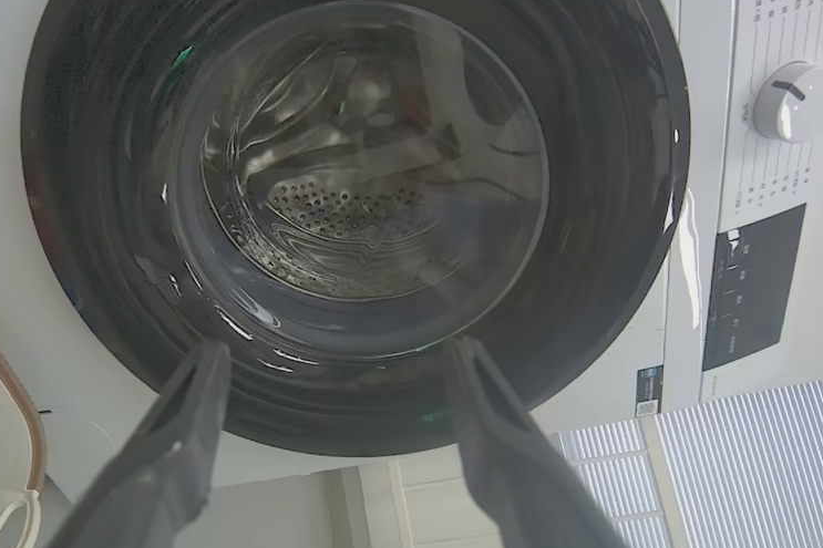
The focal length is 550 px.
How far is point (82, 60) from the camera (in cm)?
36.3
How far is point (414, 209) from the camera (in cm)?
47.9
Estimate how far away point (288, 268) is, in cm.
52.7
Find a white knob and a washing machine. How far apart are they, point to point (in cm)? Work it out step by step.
White knob: pixel (793, 99), depth ≈ 39.1 cm
Washing machine: pixel (321, 148), depth ≈ 46.1 cm
Gap in the image plane ≈ 35.4 cm
Depth gap = 46.1 − 39.1 = 7.0 cm
Distance = √(gap in the image plane² + depth gap²) = √(35.4² + 7.0²) = 36.1 cm
